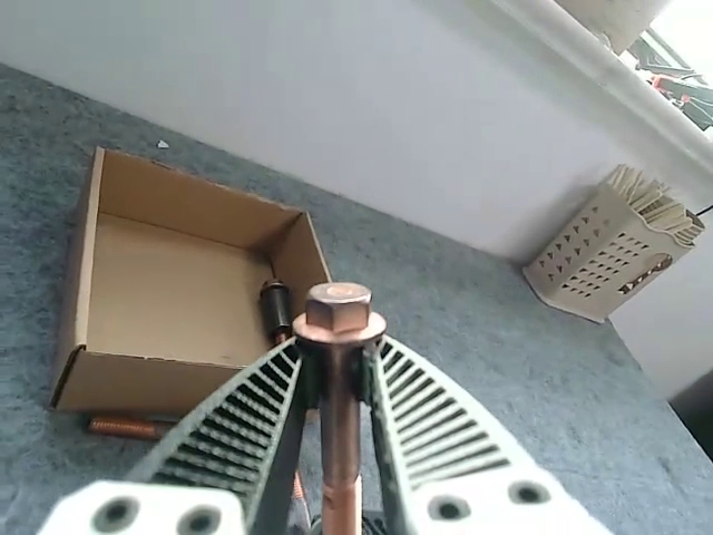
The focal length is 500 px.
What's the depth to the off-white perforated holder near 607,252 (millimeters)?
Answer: That's 609 millimeters.
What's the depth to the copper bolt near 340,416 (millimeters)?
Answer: That's 114 millimeters.
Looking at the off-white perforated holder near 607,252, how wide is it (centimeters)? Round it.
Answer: My estimate is 15 centimeters.
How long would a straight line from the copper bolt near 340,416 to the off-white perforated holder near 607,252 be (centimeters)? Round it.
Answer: 59 centimeters
